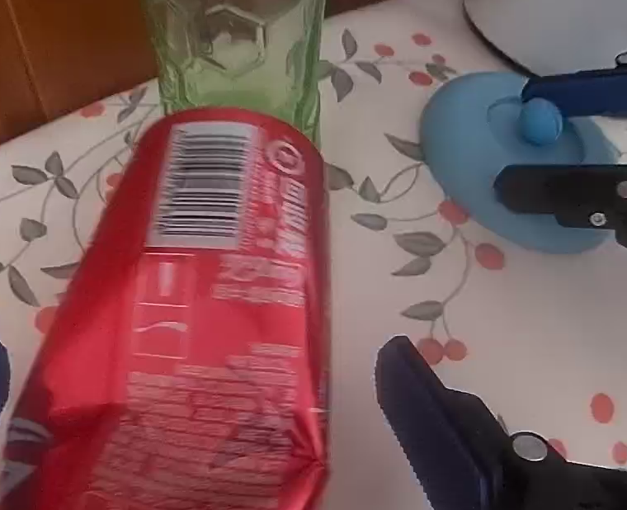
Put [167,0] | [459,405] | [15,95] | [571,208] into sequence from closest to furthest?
1. [459,405]
2. [167,0]
3. [571,208]
4. [15,95]

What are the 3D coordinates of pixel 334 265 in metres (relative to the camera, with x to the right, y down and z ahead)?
(0.007, 0.003, 0.164)

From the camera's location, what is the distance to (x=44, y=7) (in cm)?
15.7

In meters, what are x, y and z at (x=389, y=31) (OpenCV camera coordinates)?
(0.045, -0.116, 0.251)

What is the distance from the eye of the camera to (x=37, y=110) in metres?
0.186

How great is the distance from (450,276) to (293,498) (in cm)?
10.6

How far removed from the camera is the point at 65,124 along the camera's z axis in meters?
0.191

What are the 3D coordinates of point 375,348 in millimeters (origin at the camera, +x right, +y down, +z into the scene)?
(19, 27, 148)

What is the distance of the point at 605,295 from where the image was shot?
0.167m

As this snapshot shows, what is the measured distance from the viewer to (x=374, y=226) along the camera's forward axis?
17.4 centimetres

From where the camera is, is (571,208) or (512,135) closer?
(571,208)

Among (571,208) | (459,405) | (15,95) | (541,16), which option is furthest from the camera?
(541,16)

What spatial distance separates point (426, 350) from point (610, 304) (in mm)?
79

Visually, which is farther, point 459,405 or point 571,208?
point 571,208

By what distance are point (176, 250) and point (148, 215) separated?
0.012 metres

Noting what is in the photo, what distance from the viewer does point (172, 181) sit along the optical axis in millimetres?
113

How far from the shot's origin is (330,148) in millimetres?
194

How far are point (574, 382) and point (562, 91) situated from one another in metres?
0.111

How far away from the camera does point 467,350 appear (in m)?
0.151

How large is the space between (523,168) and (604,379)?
0.076 m

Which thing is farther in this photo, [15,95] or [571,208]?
[15,95]

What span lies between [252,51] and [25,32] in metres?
0.101

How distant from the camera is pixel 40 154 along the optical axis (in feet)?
0.589
